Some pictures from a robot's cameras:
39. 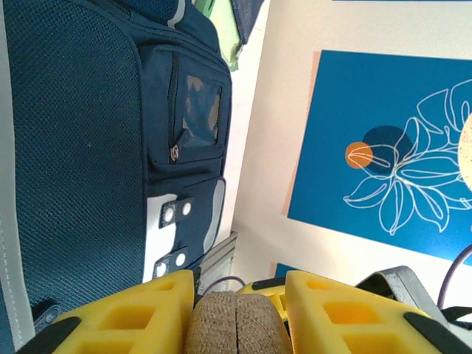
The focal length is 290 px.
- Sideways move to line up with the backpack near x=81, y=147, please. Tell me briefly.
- 3.9in to the left, more or less.
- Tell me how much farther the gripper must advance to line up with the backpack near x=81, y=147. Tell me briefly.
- Looks like 4.0in.
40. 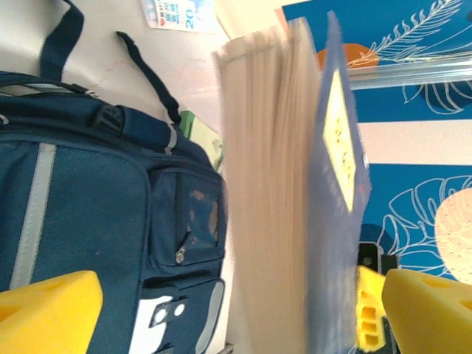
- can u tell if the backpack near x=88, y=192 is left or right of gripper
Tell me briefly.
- Left!
